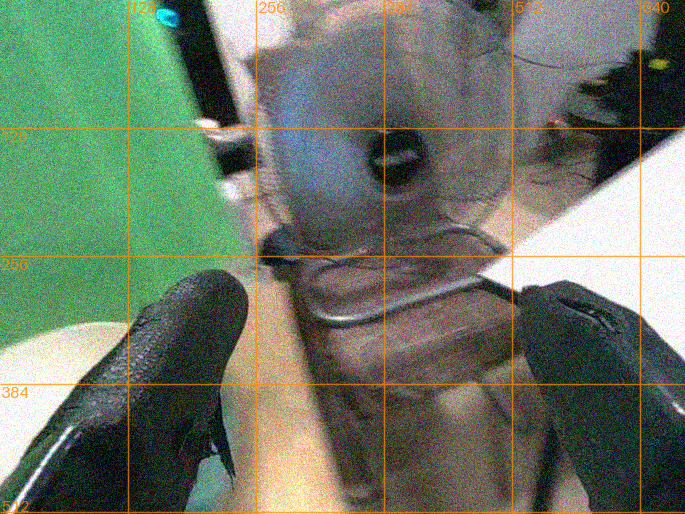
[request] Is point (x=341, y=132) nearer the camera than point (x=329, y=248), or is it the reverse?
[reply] point (x=341, y=132)
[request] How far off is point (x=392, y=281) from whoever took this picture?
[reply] 87.1 cm
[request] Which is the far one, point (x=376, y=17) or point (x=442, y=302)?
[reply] point (x=442, y=302)
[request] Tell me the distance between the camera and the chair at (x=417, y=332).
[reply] 73.2 cm
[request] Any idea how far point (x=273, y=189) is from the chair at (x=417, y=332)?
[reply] 33.6 cm
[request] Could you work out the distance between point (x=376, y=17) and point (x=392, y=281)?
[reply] 46.7 cm
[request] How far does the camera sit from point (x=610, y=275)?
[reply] 36.3 cm
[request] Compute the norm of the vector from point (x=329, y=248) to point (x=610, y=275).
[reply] 49.7 cm
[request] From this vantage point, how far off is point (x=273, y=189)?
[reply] 70.2 cm
